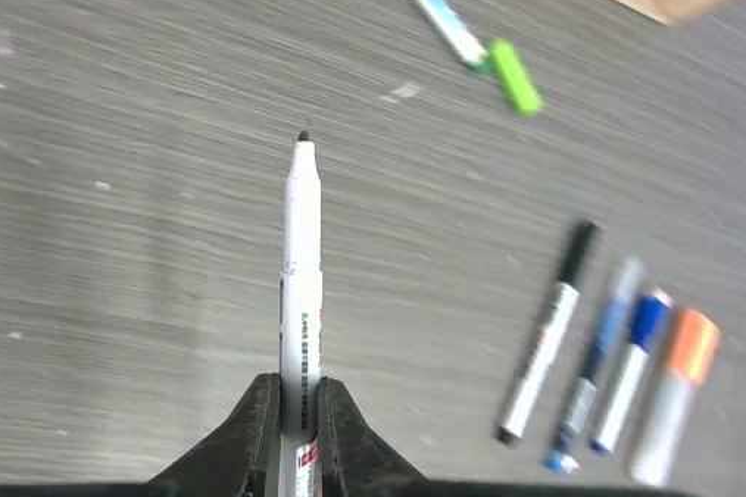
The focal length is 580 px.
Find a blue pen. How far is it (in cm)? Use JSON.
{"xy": [627, 277], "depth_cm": 36.0}
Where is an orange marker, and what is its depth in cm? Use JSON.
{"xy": [692, 346], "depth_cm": 36.7}
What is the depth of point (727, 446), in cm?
40.8
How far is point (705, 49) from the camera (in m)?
0.387
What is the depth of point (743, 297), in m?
0.409
